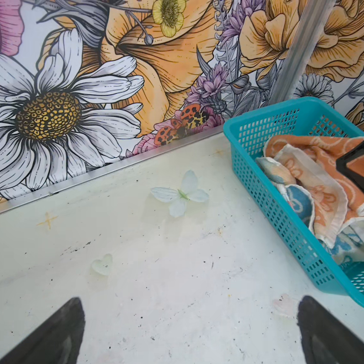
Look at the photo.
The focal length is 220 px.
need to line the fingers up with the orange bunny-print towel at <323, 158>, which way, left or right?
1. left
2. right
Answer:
2
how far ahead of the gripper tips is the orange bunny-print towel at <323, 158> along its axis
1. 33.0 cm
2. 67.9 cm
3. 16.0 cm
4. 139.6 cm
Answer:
1
